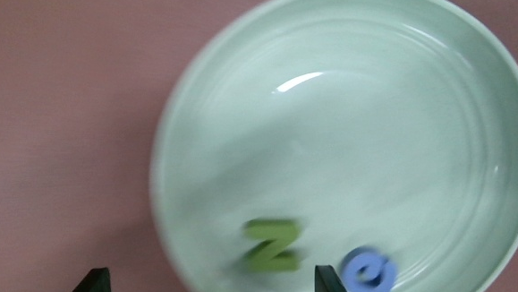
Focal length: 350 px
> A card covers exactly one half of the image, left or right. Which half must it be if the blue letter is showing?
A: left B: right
A: left
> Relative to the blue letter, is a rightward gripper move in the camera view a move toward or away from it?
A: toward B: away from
A: toward
